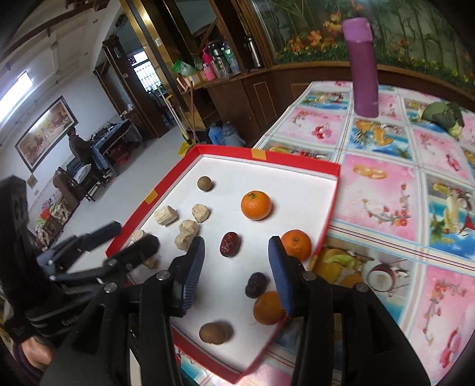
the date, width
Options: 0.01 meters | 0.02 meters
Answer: 0.02 meters
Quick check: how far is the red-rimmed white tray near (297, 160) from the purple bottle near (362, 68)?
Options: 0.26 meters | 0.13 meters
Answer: 0.26 meters
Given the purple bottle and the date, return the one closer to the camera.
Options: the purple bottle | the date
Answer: the date
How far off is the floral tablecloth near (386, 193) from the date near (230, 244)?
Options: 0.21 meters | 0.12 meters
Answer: 0.21 meters
